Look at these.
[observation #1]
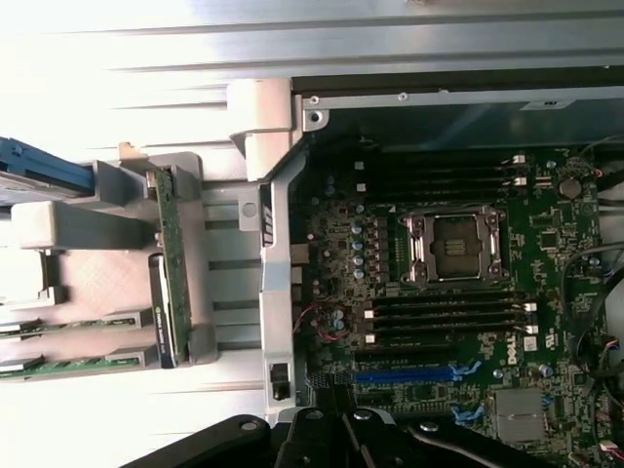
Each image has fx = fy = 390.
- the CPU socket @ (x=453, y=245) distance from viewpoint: 35.9 centimetres.
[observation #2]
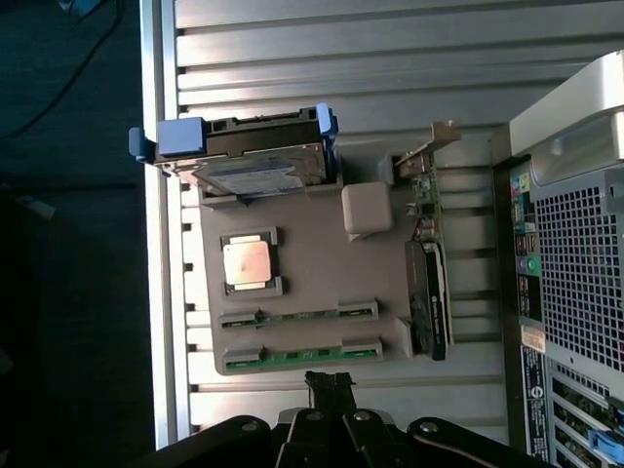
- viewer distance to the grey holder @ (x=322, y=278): 36.5 centimetres.
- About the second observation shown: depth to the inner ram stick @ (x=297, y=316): 35.5 centimetres.
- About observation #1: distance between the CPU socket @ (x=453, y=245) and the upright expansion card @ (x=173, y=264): 25.1 centimetres.
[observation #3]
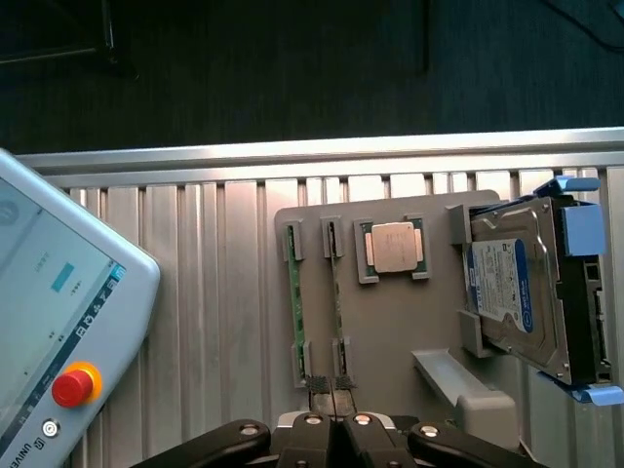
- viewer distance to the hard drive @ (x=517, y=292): 24.7 centimetres.
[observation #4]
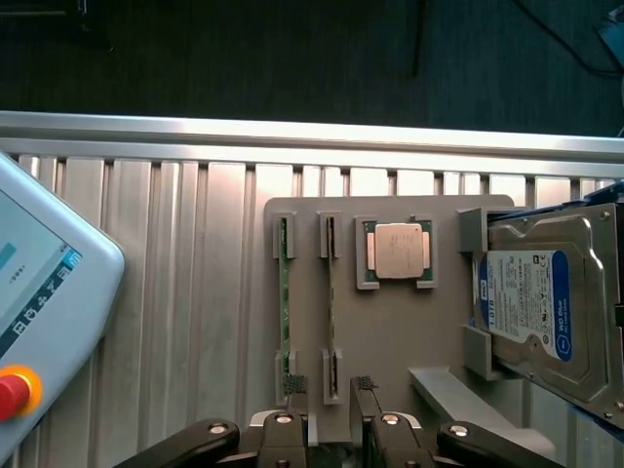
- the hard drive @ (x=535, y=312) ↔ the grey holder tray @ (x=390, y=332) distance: 11.5 centimetres.
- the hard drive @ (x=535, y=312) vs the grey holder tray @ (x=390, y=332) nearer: The hard drive.
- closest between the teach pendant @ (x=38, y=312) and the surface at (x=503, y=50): The teach pendant @ (x=38, y=312).
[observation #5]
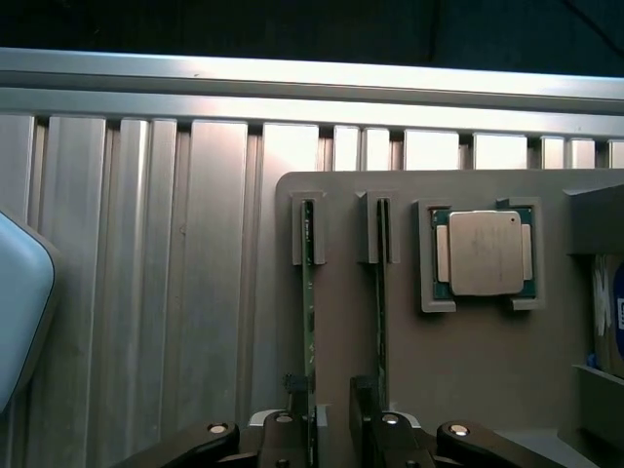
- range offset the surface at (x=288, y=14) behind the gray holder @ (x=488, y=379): 88.5 centimetres.
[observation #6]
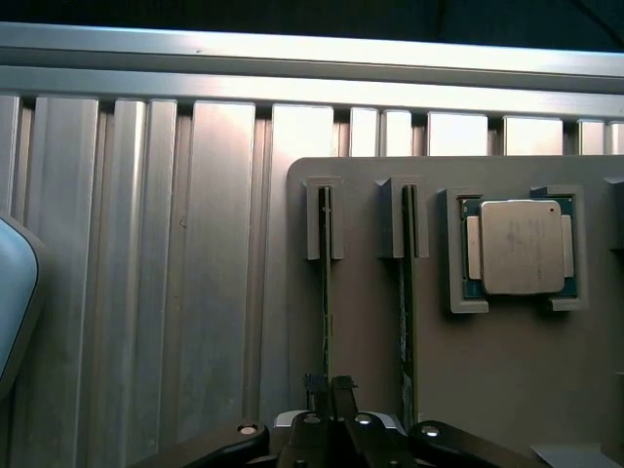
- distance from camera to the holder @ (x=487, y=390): 18.3 centimetres.
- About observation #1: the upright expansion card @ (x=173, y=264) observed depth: 31.3 centimetres.
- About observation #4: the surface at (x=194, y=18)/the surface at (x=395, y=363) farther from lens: The surface at (x=194, y=18).
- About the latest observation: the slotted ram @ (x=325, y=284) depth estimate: 17.1 centimetres.
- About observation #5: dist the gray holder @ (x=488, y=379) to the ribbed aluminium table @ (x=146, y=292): 19.2 centimetres.
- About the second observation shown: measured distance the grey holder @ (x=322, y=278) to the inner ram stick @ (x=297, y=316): 4.2 centimetres.
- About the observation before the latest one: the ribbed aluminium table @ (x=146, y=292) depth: 21.0 centimetres.
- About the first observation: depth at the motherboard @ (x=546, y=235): 36.2 centimetres.
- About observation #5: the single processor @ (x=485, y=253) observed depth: 19.3 centimetres.
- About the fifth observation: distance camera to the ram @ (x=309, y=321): 18.3 centimetres.
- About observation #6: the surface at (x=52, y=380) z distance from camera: 18.6 centimetres.
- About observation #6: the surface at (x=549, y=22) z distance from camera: 112.5 centimetres.
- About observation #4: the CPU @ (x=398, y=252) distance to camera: 30.1 centimetres.
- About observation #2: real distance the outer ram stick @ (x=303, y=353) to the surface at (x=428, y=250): 15.1 centimetres.
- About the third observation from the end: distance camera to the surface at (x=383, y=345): 31.2 centimetres.
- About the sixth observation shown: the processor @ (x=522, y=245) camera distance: 17.2 centimetres.
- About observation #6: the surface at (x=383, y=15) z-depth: 110.7 centimetres.
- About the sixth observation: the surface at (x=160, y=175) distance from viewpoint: 19.3 centimetres.
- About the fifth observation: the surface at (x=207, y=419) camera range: 20.7 centimetres.
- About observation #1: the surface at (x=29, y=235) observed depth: 23.5 centimetres.
